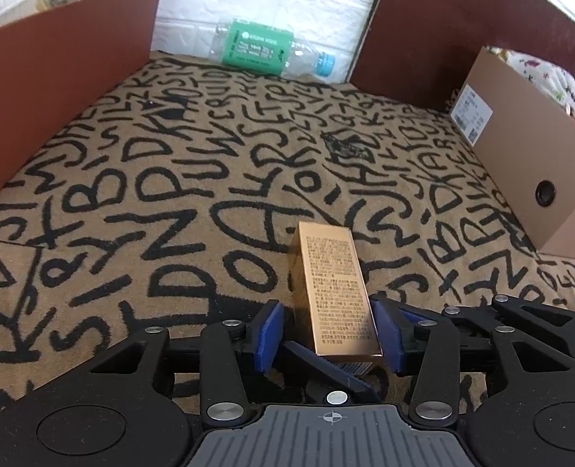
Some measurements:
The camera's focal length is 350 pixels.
the brown box at pixel (x=45, y=76) further from lens than the tan cardboard box at pixel (x=567, y=166)
Yes or no? No.
At what distance from the camera does point (x=256, y=19) appear? Use cm. No need to be exact. I'd estimate 39 cm.
What is the depth value of the slim gold carton at pixel (x=337, y=288)? Use cm. No need to be exact. Depth: 15 cm.
Not the pixel distance, the real one: how far is the brown box at pixel (x=45, y=76) from the slim gold carton at pixel (x=337, y=288)? Use cm. No need to be exact. Looks like 24 cm.
Between point (x=284, y=134) and point (x=179, y=396), which is further from where the shot was taken? Point (x=284, y=134) is deeper.
How far is it from point (x=366, y=172) over to the tan cardboard box at pixel (x=567, y=166)? Use cm. No need to be exact. About 19 cm.
Report the depth value at point (x=366, y=172). Use cm. No need to be exact. The depth is 28 cm.
I'd like to know which is nearer the camera: point (x=55, y=263) or point (x=297, y=4). That's point (x=55, y=263).
